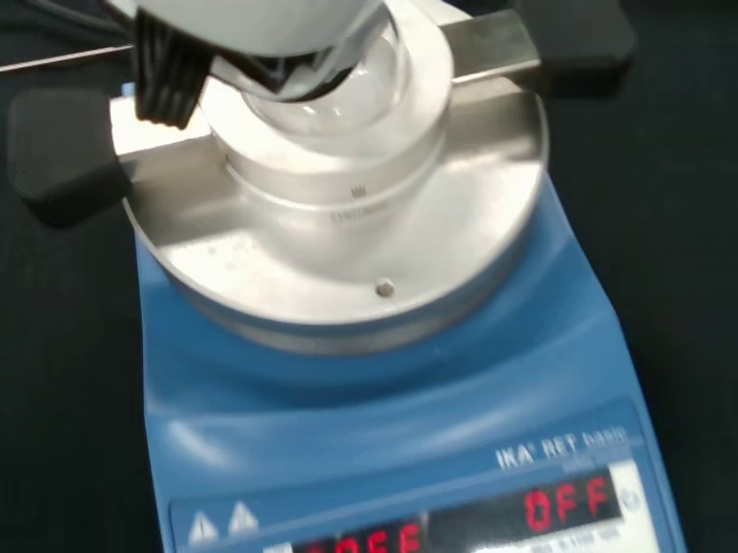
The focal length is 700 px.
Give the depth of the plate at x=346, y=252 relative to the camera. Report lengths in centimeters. 22.1
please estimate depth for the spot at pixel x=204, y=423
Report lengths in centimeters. 23.9
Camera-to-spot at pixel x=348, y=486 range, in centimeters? 23.1
